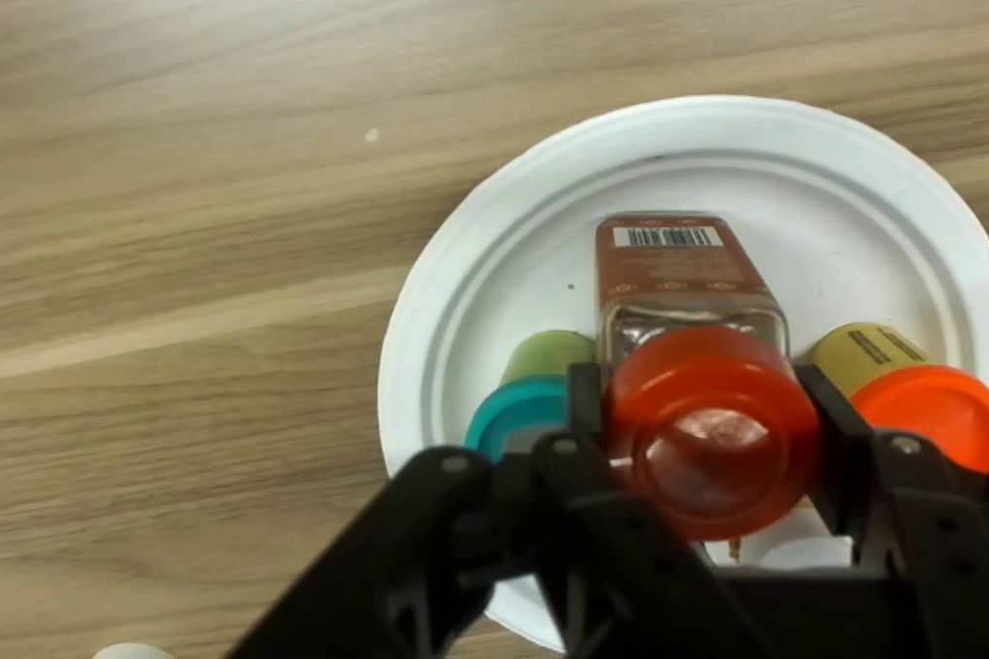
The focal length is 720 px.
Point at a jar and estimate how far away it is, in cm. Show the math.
Location: (711, 432)
Endpoints: (608, 382), (792, 367)
Apparent span = √((792 - 608)² + (382 - 367)²) = 185 px
True span ≈ 3.6 cm
Distance = focal length · true span / apparent span = 720 · 3.6 / 185 = 14.0 cm
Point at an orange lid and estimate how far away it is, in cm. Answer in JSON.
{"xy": [928, 400], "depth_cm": 20.6}
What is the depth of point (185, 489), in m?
0.276
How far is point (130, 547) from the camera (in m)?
0.286
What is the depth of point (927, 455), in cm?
12.2
